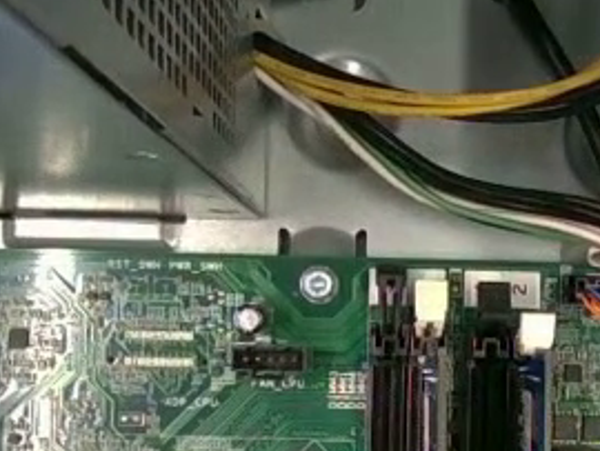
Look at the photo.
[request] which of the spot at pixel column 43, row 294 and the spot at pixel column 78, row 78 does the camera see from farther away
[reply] spot at pixel column 43, row 294
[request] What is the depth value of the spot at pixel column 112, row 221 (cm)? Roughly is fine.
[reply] 20
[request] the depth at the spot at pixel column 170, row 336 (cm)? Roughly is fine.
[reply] 19
